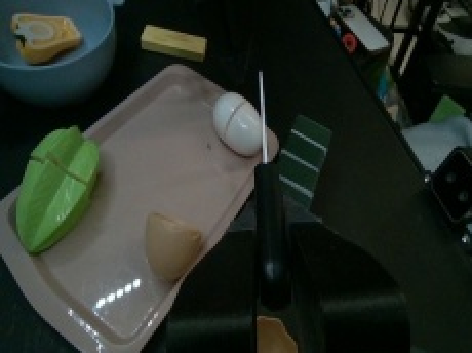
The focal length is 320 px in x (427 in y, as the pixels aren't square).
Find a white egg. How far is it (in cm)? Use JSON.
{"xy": [243, 120], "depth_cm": 34.6}
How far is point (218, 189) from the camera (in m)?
0.34
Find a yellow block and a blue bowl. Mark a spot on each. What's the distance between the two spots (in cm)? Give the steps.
Yellow block: pixel (177, 42), depth ≈ 44.8 cm
Blue bowl: pixel (62, 81), depth ≈ 32.8 cm
Gap in the image plane ≈ 10.8 cm
Depth gap = 44.8 − 32.8 = 12.0 cm
Distance = √(gap in the image plane² + depth gap²) = √(10.8² + 12.0²) = 16.1 cm
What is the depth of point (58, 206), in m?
0.27
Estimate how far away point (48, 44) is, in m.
0.37
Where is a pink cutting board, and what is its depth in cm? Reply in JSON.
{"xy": [124, 304], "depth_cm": 26.4}
